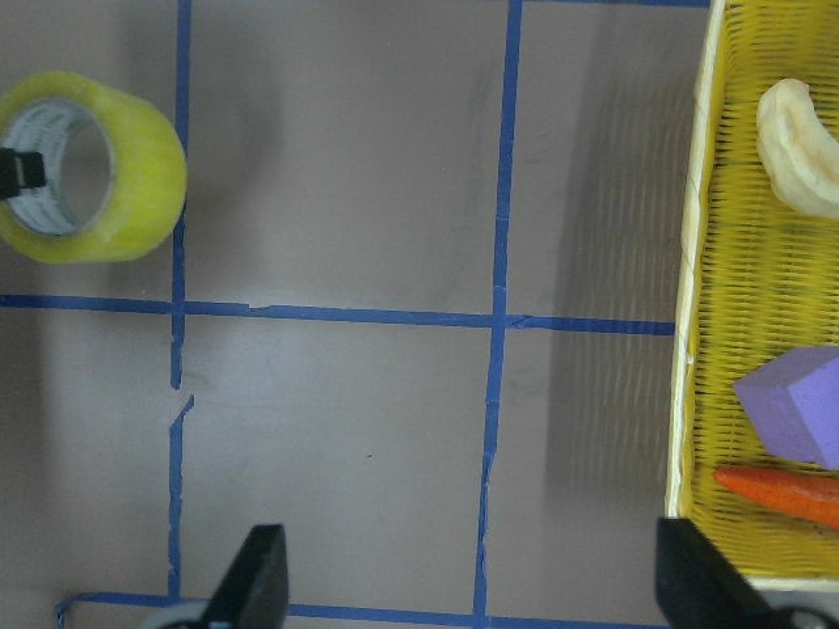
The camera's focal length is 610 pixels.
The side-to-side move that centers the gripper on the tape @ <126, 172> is 19cm left.
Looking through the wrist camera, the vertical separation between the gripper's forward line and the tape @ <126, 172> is 12cm up.
